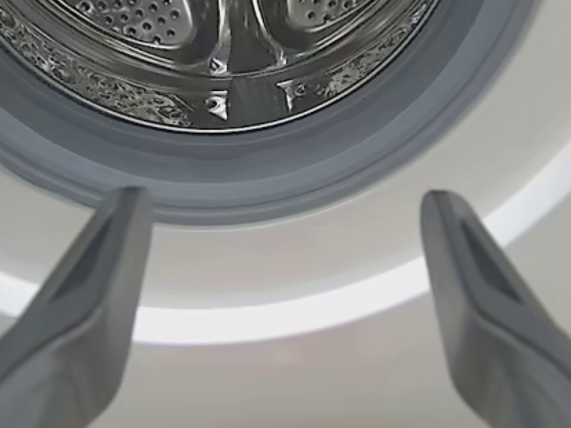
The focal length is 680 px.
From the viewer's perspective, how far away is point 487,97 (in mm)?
341

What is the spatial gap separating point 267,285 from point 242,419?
102 mm

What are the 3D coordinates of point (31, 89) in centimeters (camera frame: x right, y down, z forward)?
(-13.3, -6.4, 35.2)

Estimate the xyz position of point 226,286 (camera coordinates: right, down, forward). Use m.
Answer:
(-0.033, 0.043, 0.407)

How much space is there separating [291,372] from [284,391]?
0.02 meters

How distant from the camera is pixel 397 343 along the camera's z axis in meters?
0.42

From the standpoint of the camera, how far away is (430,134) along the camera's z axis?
0.35 metres

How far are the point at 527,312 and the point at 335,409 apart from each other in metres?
0.40

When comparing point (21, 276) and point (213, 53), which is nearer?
point (21, 276)

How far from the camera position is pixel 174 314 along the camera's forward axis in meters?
0.41

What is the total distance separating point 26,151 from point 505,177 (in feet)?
0.83

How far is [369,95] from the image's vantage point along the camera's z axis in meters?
0.36

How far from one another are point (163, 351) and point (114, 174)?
0.11 metres

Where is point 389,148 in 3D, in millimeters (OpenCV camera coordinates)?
(55, -33, 351)

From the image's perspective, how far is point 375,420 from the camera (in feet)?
1.54

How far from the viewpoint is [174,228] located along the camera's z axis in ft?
1.25

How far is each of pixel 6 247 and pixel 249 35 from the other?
1.176ft

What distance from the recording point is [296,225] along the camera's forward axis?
15.20 inches

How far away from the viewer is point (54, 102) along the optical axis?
0.36m

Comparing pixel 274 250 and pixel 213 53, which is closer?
pixel 274 250
